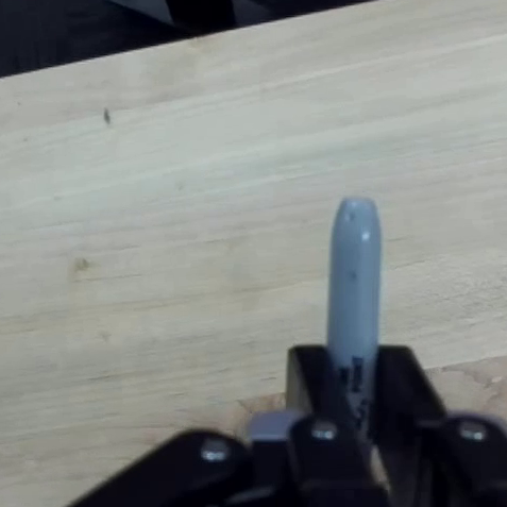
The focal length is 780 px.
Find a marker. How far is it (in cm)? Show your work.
Pixel: (358, 257)
Edge pixels: (328, 317), (379, 318)
Span in the image = √((379 − 328)² + (318 − 317)²) = 51 px
Physical span ≈ 1.1 cm
Distance = focal length × physical span / span in the image = 780 × 1.1 / 51 = 16.8 cm
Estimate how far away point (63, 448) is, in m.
0.32
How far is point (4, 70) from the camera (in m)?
1.26
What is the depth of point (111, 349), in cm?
32.0
